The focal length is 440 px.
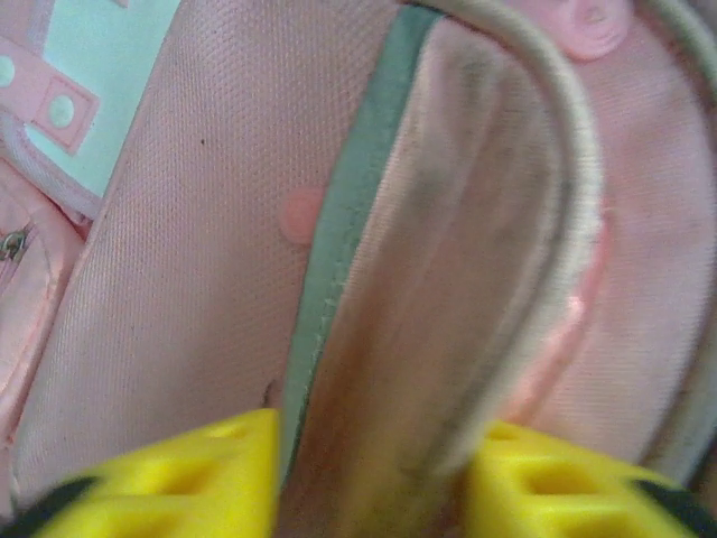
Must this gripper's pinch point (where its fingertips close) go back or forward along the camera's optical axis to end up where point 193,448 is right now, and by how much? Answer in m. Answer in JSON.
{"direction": "back", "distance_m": 0.021}

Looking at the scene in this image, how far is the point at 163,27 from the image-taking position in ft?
0.44

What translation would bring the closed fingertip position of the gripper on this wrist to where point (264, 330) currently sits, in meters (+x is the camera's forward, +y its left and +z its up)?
(0.024, 0.026, 0.019)

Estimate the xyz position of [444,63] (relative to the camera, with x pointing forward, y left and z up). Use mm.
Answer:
(92, -18, 43)

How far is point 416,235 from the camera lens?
100mm

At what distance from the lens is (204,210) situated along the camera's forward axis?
0.13 meters

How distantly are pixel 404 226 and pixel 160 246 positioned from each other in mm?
79

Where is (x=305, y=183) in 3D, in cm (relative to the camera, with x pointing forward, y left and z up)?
(11.3, 1.3, 2.3)

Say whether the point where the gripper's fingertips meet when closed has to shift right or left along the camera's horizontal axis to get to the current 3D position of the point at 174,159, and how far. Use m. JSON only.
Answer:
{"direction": "left", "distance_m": 0.056}

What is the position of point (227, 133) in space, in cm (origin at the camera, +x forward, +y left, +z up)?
(12.1, 3.5, 3.8)

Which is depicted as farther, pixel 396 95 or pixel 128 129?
pixel 128 129

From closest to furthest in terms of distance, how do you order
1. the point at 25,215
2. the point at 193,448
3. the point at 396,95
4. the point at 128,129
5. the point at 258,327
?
the point at 193,448
the point at 396,95
the point at 258,327
the point at 128,129
the point at 25,215

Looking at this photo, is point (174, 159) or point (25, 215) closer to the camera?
point (174, 159)

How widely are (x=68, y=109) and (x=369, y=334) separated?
0.14m

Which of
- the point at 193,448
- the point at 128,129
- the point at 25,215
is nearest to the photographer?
the point at 193,448

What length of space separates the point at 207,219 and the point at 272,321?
3.6cm

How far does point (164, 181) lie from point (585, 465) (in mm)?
128

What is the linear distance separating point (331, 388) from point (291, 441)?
17mm

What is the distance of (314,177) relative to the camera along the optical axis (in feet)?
0.37

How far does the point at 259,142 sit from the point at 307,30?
1.19 inches

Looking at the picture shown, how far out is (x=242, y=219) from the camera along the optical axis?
0.12 meters

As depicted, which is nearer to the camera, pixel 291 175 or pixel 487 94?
pixel 487 94

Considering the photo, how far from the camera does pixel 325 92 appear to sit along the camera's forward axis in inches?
4.22

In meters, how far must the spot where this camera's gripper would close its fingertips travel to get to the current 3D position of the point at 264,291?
0.05

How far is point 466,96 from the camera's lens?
0.09 metres

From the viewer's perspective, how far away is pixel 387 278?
0.332 ft

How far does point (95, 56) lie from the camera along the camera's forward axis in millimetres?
148
